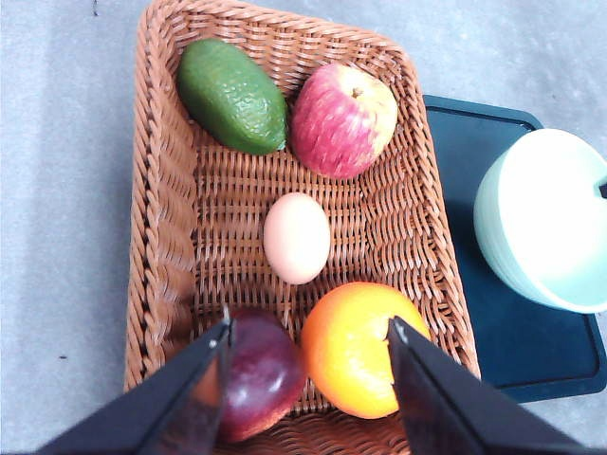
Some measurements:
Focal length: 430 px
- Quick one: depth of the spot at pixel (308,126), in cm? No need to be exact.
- The camera is 28cm from the spot at pixel (308,126).
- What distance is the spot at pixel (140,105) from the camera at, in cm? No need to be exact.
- I'd estimate 24cm.
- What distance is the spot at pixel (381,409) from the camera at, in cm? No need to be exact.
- The spot at pixel (381,409) sits about 24cm away.
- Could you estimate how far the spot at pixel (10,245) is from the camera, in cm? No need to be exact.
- Depth: 26cm.
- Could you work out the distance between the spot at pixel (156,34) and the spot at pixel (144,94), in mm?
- They're about 43mm apart.
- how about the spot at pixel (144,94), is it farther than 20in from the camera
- No.
